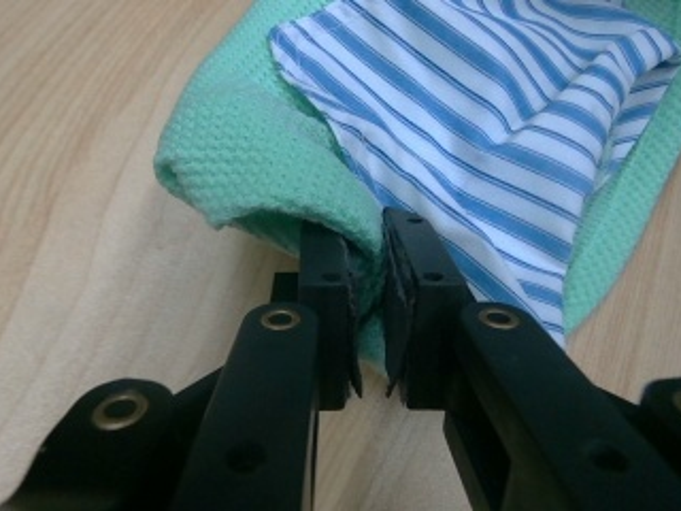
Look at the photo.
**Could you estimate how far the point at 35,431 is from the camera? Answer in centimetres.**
The depth is 11.2 centimetres.

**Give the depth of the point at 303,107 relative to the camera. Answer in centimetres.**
Its depth is about 11.3 centimetres.

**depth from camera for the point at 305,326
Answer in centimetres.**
That's 7.2 centimetres.

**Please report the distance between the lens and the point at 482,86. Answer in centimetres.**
12.5 centimetres, roughly.

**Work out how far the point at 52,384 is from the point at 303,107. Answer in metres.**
Roughly 0.096 metres.

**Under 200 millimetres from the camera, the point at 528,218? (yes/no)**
yes

